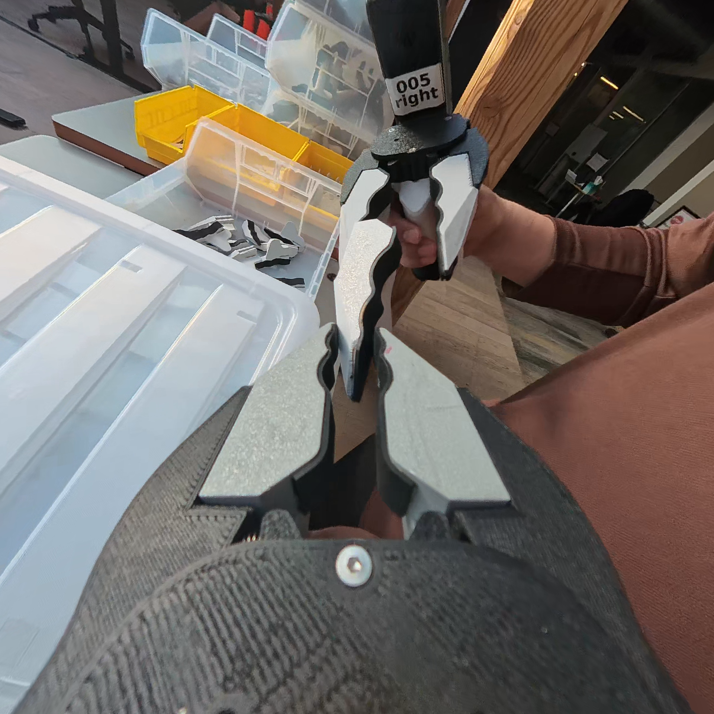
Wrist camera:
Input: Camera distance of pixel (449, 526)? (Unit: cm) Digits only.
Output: 6.3
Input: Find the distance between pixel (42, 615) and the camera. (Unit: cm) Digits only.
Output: 18.9
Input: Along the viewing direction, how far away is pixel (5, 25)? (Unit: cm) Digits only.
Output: 226.9
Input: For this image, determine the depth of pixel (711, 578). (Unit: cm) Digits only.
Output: 12.8
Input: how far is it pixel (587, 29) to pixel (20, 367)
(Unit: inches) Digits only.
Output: 42.0
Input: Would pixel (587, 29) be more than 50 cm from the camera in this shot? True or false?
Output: True
